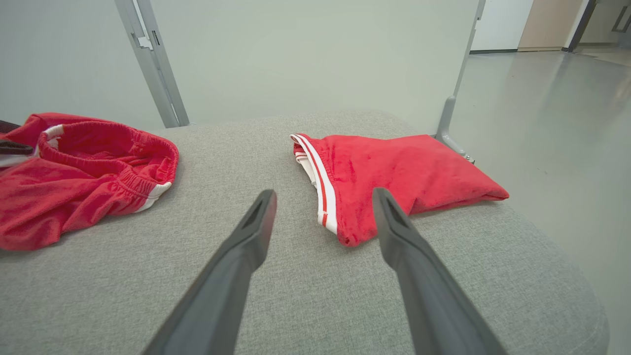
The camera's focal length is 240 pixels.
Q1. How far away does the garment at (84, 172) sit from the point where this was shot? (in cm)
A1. Looks like 24.4 cm.

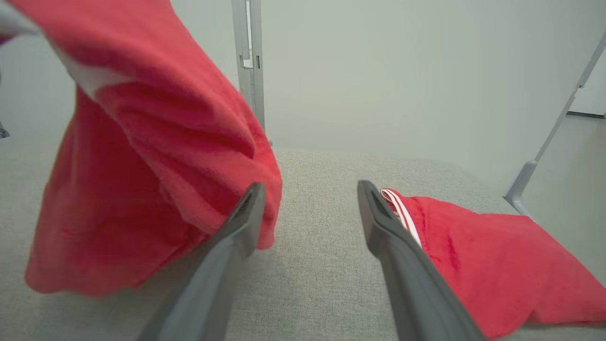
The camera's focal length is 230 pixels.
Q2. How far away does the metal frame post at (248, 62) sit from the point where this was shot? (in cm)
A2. Looks like 68.9 cm.

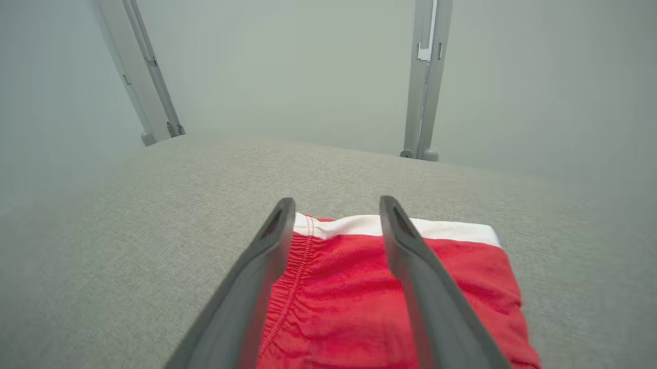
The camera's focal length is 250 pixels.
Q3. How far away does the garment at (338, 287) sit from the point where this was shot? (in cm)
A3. Looks like 16.8 cm.

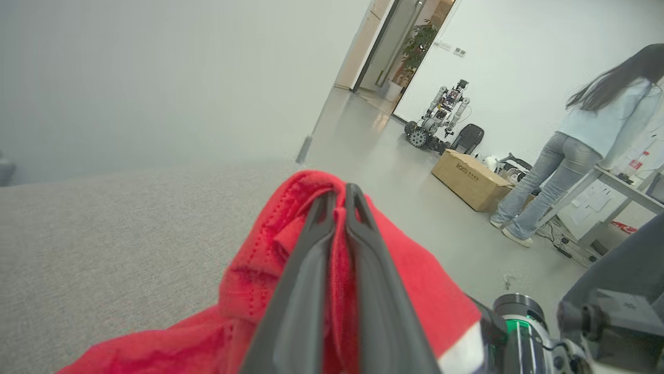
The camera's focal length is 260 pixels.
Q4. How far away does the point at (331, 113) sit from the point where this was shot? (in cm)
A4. Looks like 287.2 cm.

